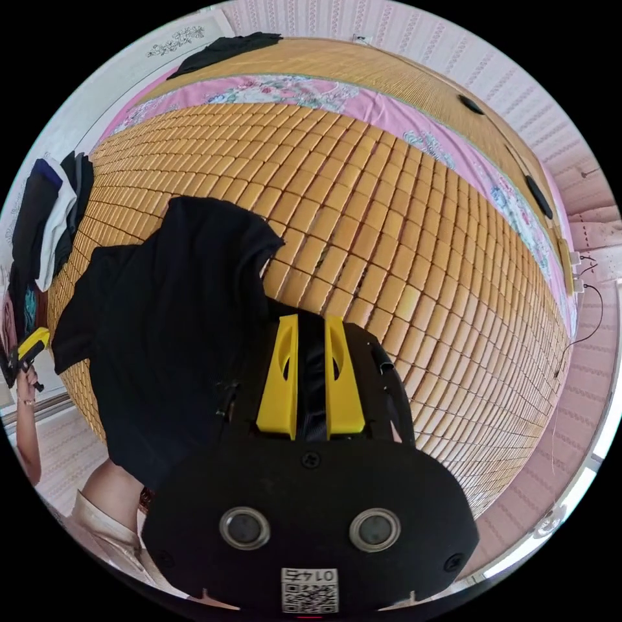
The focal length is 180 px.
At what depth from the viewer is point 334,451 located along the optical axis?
0.151ft

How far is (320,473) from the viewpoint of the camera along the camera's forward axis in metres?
0.041

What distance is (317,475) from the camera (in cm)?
4.0

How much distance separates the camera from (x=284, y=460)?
44 millimetres
